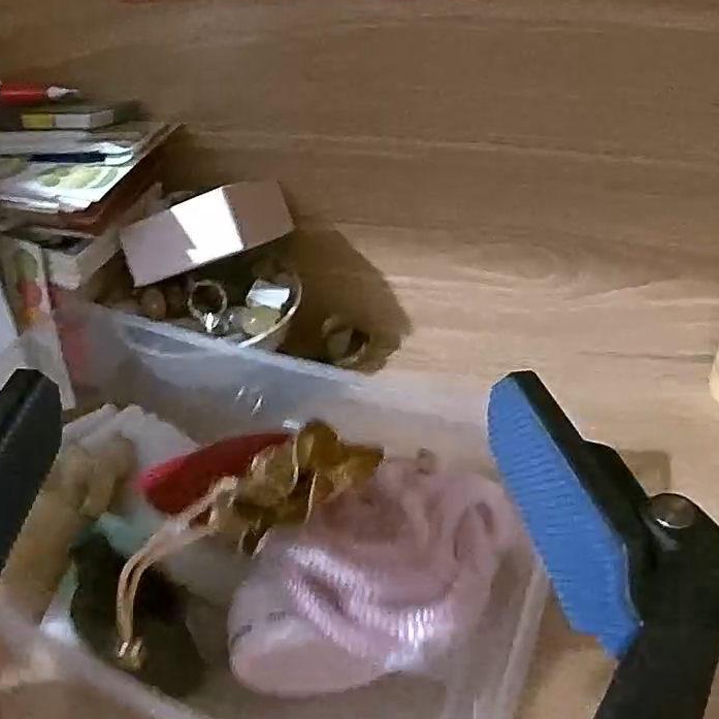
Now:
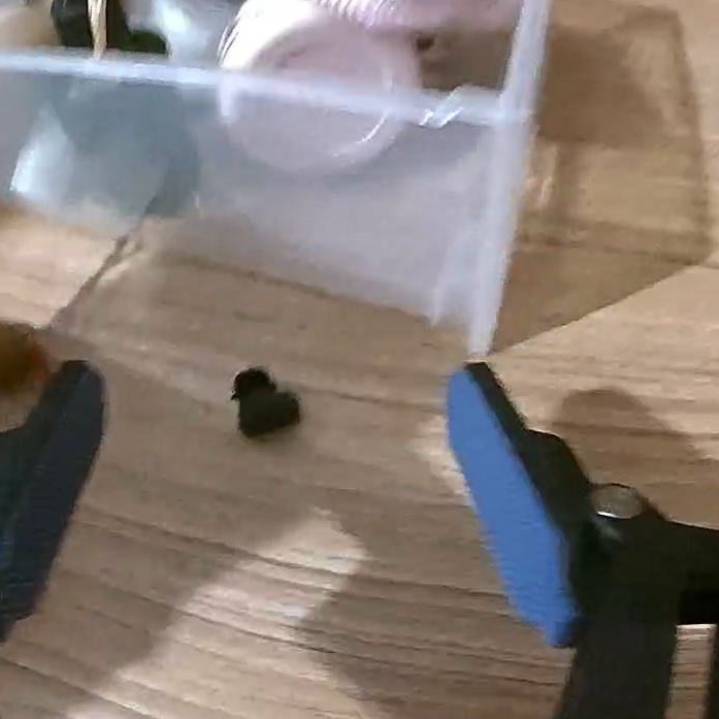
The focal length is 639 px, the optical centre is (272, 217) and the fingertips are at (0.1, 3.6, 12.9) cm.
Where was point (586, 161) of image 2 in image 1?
[553, 682]
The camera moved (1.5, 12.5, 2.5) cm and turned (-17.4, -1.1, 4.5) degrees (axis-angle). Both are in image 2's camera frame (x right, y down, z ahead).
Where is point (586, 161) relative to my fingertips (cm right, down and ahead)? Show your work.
Same point in image 1: (553, 682)
Lens distortion: too large to triangulate
Estimated depth ≈ 20.3 cm
Right of the camera ≈ 10.9 cm
Down from the camera ≈ -2.0 cm
From the fingertips = (right, down, depth) - fingertips = (10.9, -2.0, 20.3) - (0.1, 3.6, 12.9) = (10.8, -5.6, 7.4) cm
Between the fingers? no
